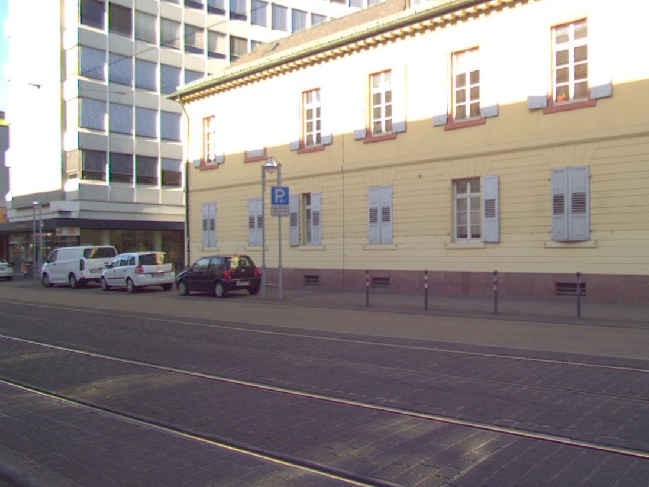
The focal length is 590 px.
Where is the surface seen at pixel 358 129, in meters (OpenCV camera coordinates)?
(1.27, -4.04, 21.55)

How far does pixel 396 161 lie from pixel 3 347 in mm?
13561

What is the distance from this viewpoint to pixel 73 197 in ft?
129

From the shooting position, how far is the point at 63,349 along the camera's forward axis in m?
9.59

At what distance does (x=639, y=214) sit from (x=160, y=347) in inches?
477

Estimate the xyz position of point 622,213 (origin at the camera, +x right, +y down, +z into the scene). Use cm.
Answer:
(790, -78, 1491)

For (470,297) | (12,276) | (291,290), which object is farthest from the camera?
(12,276)

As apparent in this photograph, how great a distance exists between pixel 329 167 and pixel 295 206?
7.68 ft

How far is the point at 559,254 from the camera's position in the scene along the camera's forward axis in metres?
16.1

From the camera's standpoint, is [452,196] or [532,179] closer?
[532,179]

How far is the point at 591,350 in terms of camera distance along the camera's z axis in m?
8.32

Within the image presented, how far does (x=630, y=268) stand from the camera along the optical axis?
14.7m

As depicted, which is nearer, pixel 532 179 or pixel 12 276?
pixel 532 179

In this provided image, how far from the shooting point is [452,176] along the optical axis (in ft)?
61.4

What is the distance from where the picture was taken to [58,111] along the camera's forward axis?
40304 millimetres

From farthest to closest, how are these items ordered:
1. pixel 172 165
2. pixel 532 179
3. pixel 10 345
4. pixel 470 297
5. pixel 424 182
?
1. pixel 172 165
2. pixel 424 182
3. pixel 470 297
4. pixel 532 179
5. pixel 10 345

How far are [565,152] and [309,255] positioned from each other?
10951mm

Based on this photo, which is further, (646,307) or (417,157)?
(417,157)

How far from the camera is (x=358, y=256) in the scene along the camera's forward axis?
2164 centimetres

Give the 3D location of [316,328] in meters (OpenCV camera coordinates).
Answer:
(-0.14, 1.69, 12.19)

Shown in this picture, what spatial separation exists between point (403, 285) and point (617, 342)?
1110cm

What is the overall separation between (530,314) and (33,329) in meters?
10.4

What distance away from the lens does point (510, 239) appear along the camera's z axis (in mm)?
17253
